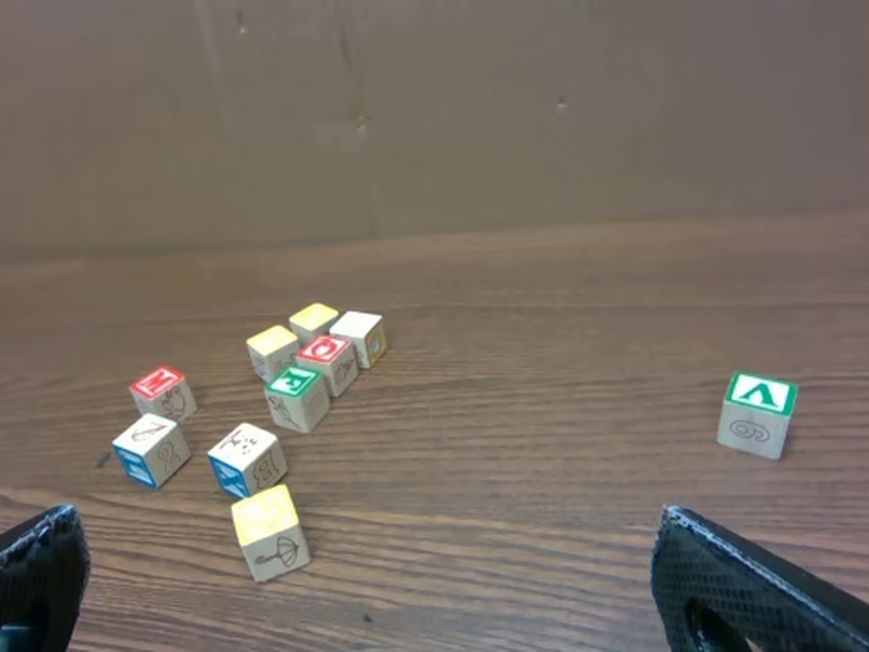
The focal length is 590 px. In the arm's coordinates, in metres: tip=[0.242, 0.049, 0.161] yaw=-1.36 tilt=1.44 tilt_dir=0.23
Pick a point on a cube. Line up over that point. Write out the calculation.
Cube: pixel (759, 395)
Going straight down, the gripper lands: below the image
Gap right in the image ≈ 0.184 m
Gap up in the image ≈ 0.176 m
Image right, in the arm's axes = (cos(yaw), sin(yaw)) = (cos(-1.36), sin(-1.36)) = (0.209, -0.978)
Image up, in the arm's axes = (-sin(yaw), cos(yaw)) = (0.978, 0.209)
Move = gap right × image right + gap up × image up = 0.184 × (0.209, -0.978) + 0.176 × (0.978, 0.209) = (0.211, -0.143) m
Target = tip + move = (0.242, 0.049) + (0.211, -0.143) = (0.453, -0.094) m
Distance to move = √(0.211² + (-0.143)²) = 0.255 m
Lined up before the move (within 0.02 m)? 0.255 ≥ 0.02, so no
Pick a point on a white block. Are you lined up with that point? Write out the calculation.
White block: pixel (357, 326)
Going straight down, the gripper lands: below the image
Gap right in the image ≈ -0.031 m
Gap up in the image ≈ 0.303 m
Image right, in the arm's axes = (cos(yaw), sin(yaw)) = (cos(-1.36), sin(-1.36)) = (0.209, -0.978)
Image up, in the arm's axes = (-sin(yaw), cos(yaw)) = (0.978, 0.209)
Move = gap right × image right + gap up × image up = -0.031 × (0.209, -0.978) + 0.303 × (0.978, 0.209) = (0.290, 0.094) m
Target = tip + move = (0.242, 0.049) + (0.290, 0.094) = (0.532, 0.143) m
Distance to move = √(0.290² + 0.094²) = 0.305 m
Lined up (within 0.02 m)? 0.305 ≥ 0.02, so no
